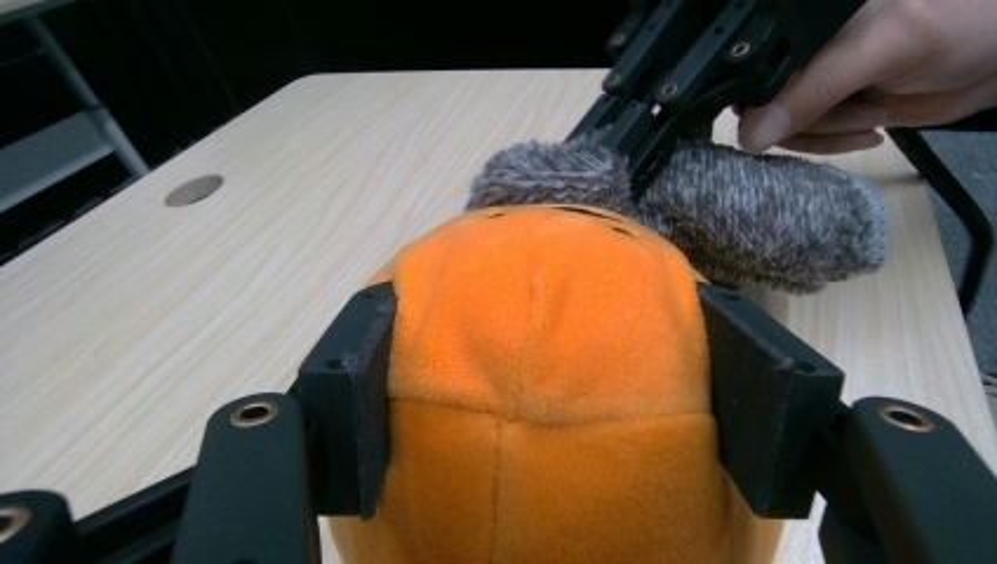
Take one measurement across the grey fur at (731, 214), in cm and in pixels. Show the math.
True size ~ 12.7 cm
Edge pixels: (482, 170), (885, 242)
Size in pixels = sqrt((885 - 482)**2 + (242 - 170)**2) = 409 px
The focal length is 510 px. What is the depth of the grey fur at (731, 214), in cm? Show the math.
Distance from the camera = focal length * true size / size in pixels = 510 * 12.7 / 409 = 15.8 cm
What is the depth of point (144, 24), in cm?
141.7
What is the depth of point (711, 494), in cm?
8.1
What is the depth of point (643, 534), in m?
0.078
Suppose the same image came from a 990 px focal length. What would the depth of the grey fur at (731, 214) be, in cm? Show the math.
Distance from the camera = focal length * true size / size in pixels = 990 * 12.7 / 409 = 30.7 cm
